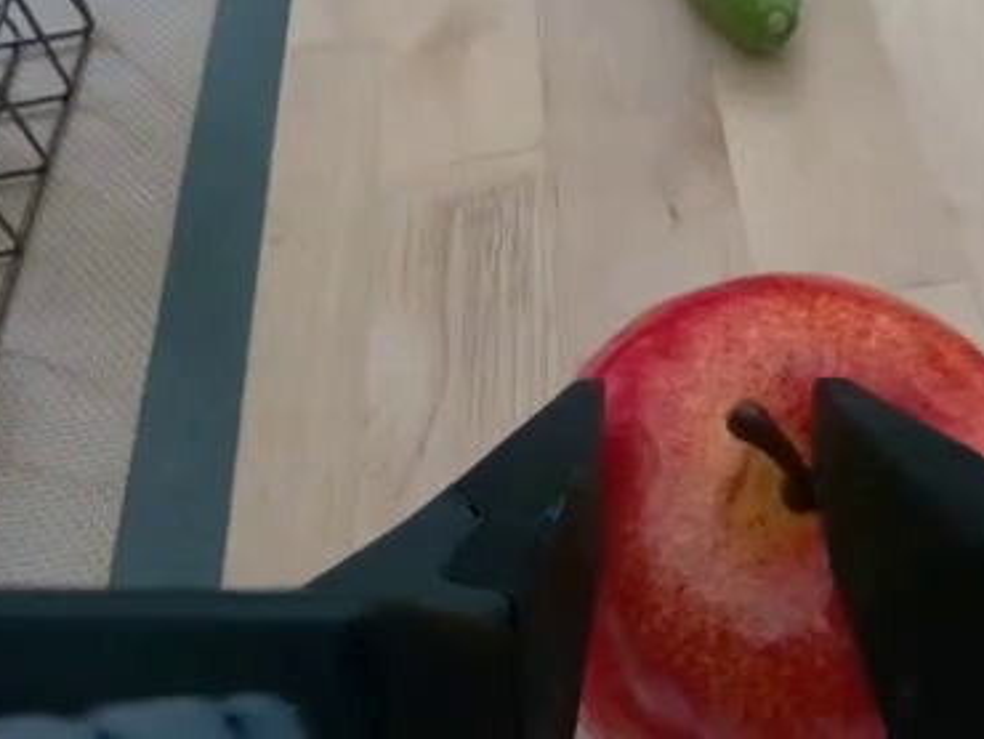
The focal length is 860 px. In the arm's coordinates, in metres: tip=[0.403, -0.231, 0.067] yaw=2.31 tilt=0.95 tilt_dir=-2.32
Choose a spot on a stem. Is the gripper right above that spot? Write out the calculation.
Stem: at (772, 445)
Where the gripper would land: (705, 411)
Gap right in the picture: about 0.007 m
Gap up in the picture: about -0.005 m
Picture right, in the arm's axes = (cos(yaw), sin(yaw)) = (cos(2.31), sin(2.31)) = (-0.674, 0.739)
Picture up, in the arm's axes = (-sin(yaw), cos(yaw)) = (-0.739, -0.674)
Move = gap right * picture right + gap up * picture up = 0.007 * (-0.674, 0.739) + (-0.005) * (-0.739, -0.674) = (-0.001, 0.009) m
New position = tip + move = (0.403, -0.231) + (-0.001, 0.009) = (0.402, -0.222) m
Length of the move = sqrt((-0.001)^2 + 0.009^2) = 0.009 m
Lined up (within 0.02 m)? 0.009 < 0.02, so yes
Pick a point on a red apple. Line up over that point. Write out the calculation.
Red apple: at (804, 554)
Where the gripper would land: (705, 411)
Gap right in the picture: about 0.010 m
Gap up in the picture: about -0.017 m
Picture right, in the arm's axes = (cos(yaw), sin(yaw)) = (cos(2.31), sin(2.31)) = (-0.674, 0.739)
Picture up, in the arm's axes = (-sin(yaw), cos(yaw)) = (-0.739, -0.674)
Move = gap right * picture right + gap up * picture up = 0.010 * (-0.674, 0.739) + (-0.017) * (-0.739, -0.674) = (0.006, 0.019) m
New position = tip + move = (0.403, -0.231) + (0.006, 0.019) = (0.409, -0.212) m
Length of the move = sqrt(0.006^2 + 0.019^2) = 0.01992 m
Lined up before moving (within 0.02 m)? 0.01992 < 0.02, so yes
